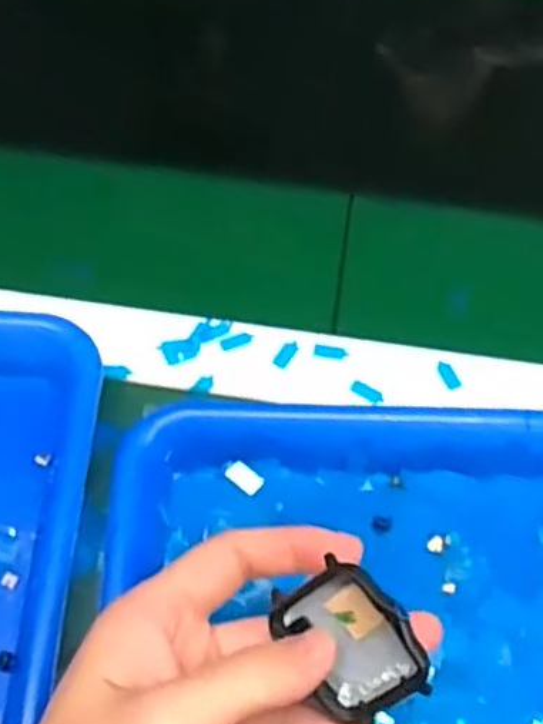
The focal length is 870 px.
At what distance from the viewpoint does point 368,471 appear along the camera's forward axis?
1.211 ft

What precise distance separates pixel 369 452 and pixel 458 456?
0.037m

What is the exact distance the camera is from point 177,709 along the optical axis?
8.57 inches

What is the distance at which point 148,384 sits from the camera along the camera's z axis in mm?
394

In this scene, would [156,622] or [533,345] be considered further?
[533,345]

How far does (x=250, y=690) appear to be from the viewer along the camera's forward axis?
0.750 ft

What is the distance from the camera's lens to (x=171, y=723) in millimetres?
215

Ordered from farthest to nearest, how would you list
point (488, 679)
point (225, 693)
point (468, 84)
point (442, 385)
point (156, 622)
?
point (468, 84), point (442, 385), point (488, 679), point (156, 622), point (225, 693)

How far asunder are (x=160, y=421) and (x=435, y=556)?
0.126 metres

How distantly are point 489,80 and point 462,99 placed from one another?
3.5 cm

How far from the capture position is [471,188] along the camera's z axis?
1.036 m

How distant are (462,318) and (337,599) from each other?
32.93 inches

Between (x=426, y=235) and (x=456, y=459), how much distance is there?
70.6cm

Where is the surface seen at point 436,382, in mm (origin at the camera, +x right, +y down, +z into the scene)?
(77, 10, 402)

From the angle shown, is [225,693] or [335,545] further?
[335,545]

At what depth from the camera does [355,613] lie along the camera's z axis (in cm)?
25.6

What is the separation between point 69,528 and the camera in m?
0.330

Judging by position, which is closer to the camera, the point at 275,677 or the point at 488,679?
the point at 275,677

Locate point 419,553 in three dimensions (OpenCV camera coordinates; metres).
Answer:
(0.061, 0.079, 0.351)

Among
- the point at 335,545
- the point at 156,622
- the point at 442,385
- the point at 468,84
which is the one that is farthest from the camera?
the point at 468,84

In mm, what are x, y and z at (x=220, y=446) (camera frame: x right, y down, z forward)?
(-22, 36, 366)

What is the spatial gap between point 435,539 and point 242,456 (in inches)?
3.46

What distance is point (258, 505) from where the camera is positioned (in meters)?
0.361
